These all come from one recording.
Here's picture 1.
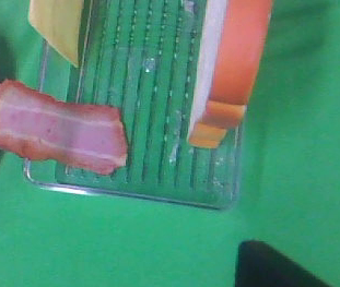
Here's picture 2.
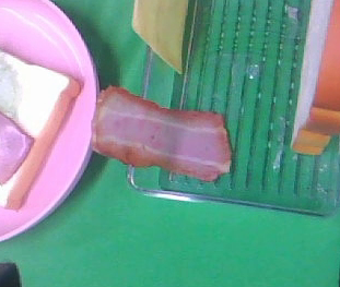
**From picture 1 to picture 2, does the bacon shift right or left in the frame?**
Right.

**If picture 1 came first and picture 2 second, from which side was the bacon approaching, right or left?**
Left.

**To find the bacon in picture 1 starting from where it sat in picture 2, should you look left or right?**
Left.

